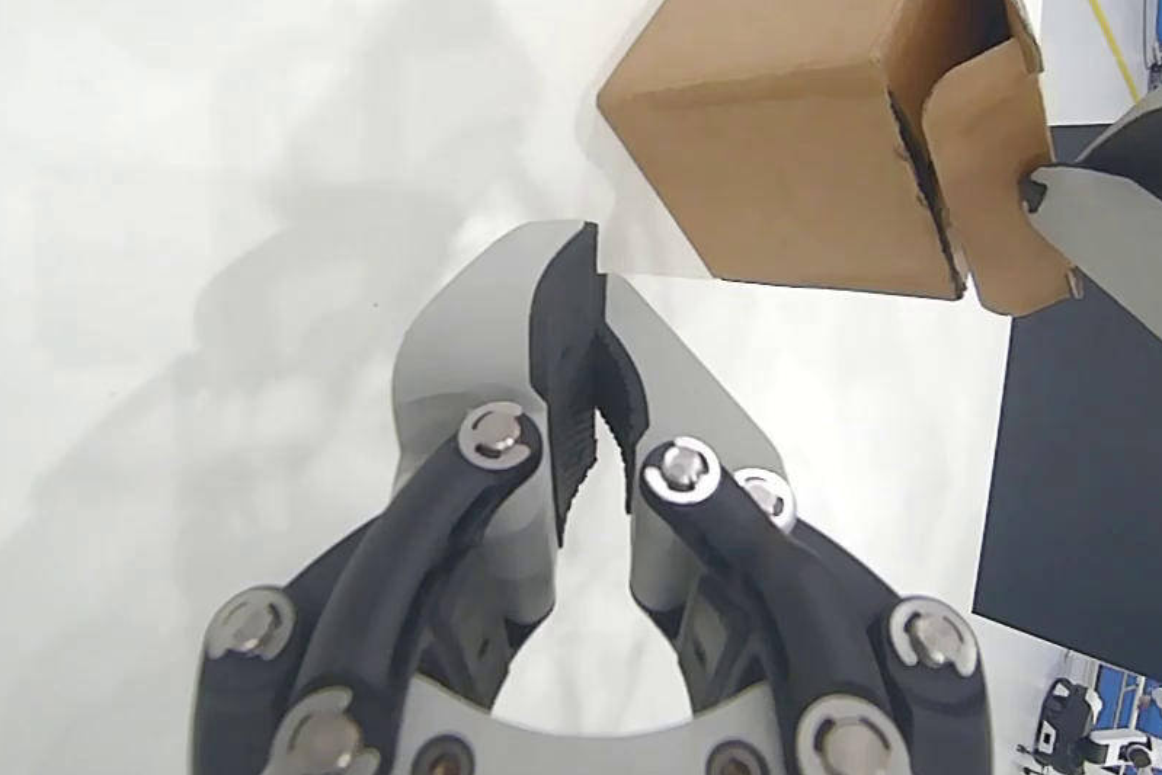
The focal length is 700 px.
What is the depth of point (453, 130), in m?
0.158
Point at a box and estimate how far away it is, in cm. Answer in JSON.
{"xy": [828, 99], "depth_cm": 14.8}
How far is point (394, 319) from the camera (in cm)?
15.2
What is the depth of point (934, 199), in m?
0.159
